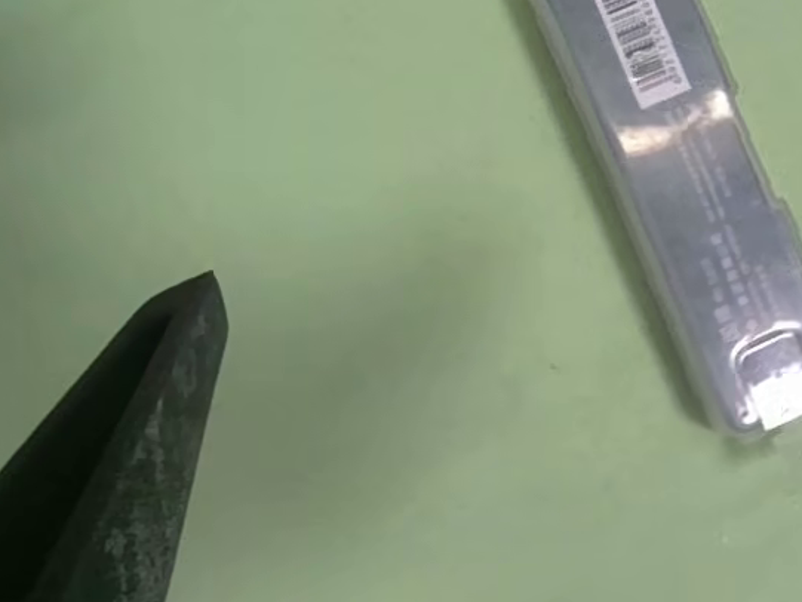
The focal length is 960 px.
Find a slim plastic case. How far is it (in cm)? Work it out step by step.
Pixel: (691, 174)
Edge pixels: (616, 207), (754, 149)
Apparent size = √((754 - 616)² + (207 - 149)²) = 150 px
Real size ≈ 3.5 cm
Distance from the camera = focal length · real size / apparent size = 960 · 3.5 / 150 = 22.4 cm
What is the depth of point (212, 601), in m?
0.24
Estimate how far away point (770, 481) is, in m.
0.24
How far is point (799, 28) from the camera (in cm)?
24.0
